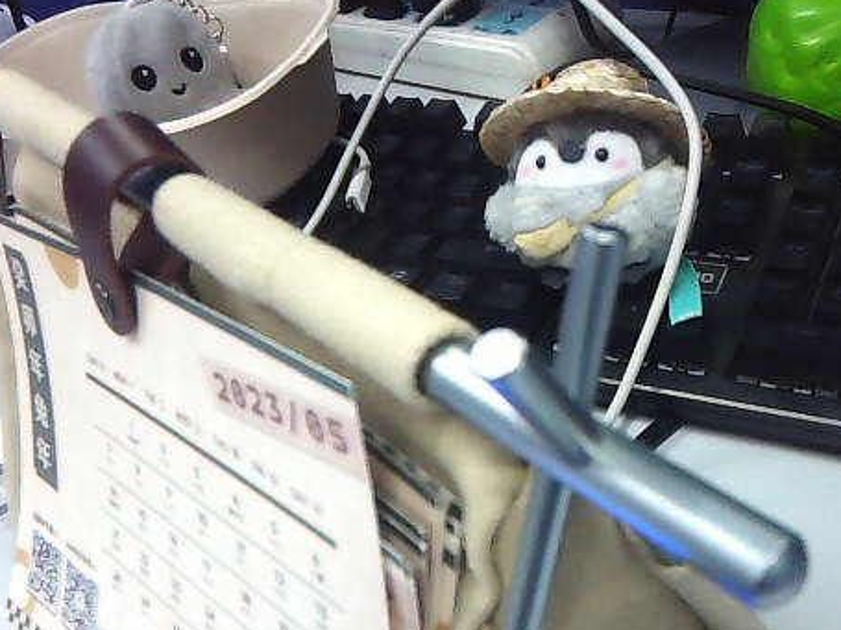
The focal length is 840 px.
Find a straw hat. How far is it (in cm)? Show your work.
Location: (599, 84)
Opposite edges: (492, 113), (676, 110)
Span in pixels = sqrt((676 - 492)^2 + (113 - 110)^2) = 184 px
Actual span ≈ 5.9 cm
Depth = focal length * actual span / span in pixels = 840 * 5.9 / 184 = 26.9 cm
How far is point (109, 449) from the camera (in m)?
0.182
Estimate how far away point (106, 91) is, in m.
0.336
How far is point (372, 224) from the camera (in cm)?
33.7
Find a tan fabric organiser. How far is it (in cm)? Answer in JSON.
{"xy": [304, 303], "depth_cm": 11.3}
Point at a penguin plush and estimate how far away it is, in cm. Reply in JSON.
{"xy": [592, 148], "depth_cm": 25.8}
